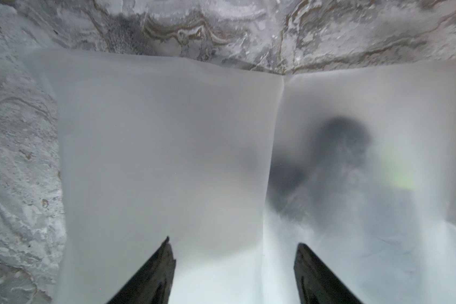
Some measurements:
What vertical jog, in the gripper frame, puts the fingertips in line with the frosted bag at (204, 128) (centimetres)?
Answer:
3.3 centimetres up
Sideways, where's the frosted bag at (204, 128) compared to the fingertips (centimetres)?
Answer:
2.8 centimetres to the left
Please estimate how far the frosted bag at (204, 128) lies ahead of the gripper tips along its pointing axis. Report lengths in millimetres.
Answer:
92 millimetres
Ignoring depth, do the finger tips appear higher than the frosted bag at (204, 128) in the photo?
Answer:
no
